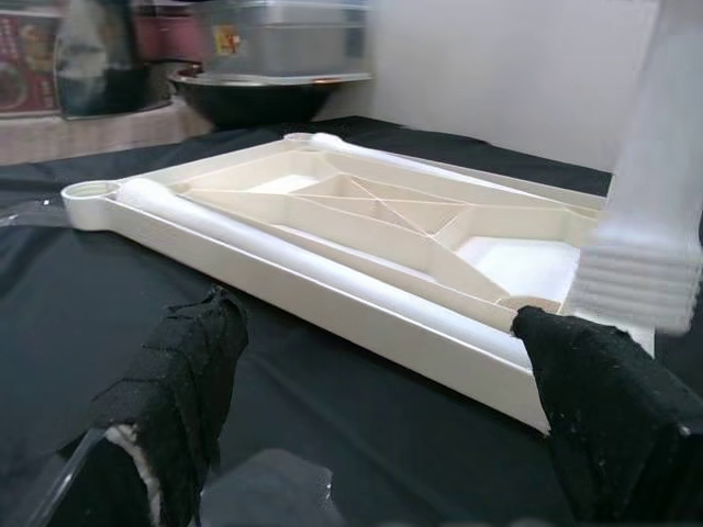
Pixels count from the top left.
The depth of pixel x=132, y=137 exceeds that of pixel x=120, y=251 by 555 mm.
For pixel x=370, y=242 versus pixel x=331, y=24, closer to the camera is pixel x=370, y=242.
The camera depth at pixel x=181, y=53 is 975 mm.
The estimated depth of pixel x=63, y=71 from the camera is 849 mm.
Relative to the camera, pixel x=159, y=250 sits at a depth of 380 mm.
In the real scene, pixel x=120, y=251 and pixel x=132, y=137 are separated by 668 mm, point to point.
